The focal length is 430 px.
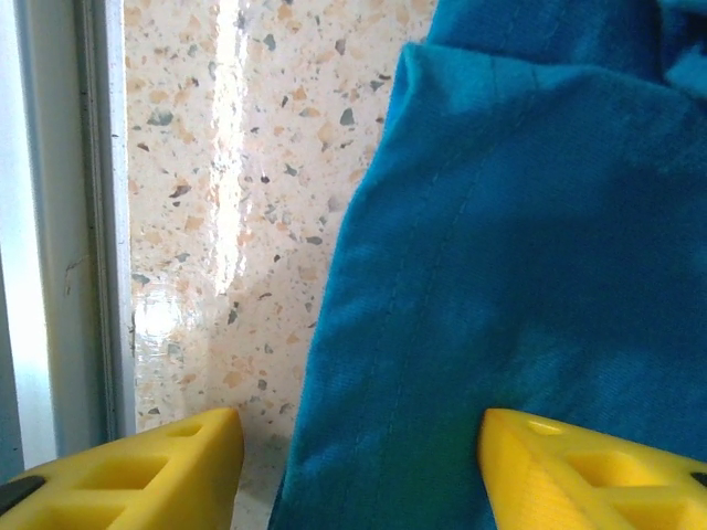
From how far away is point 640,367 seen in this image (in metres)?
0.083

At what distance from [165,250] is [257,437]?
4.5 centimetres

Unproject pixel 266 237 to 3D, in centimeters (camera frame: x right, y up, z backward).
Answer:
(-1.7, 0.6, -8.5)

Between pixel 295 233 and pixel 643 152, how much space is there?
0.207 feet

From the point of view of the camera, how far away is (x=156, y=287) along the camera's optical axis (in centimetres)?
8.9

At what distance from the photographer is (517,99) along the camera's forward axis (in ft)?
0.230

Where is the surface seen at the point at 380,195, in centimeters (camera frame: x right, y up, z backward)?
(0.4, 1.3, -7.5)

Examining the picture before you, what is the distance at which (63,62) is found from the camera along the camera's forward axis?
8.6 centimetres

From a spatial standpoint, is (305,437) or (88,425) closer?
(305,437)

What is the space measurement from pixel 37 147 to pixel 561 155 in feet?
0.324

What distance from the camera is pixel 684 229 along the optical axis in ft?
0.250

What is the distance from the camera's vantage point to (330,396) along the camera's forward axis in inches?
3.25

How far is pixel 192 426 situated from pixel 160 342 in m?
0.021

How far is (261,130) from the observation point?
81 millimetres

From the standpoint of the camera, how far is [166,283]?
0.089 metres

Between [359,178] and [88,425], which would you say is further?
[88,425]

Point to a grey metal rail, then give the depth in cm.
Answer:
[55,221], 9.0 cm

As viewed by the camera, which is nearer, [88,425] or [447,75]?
[447,75]
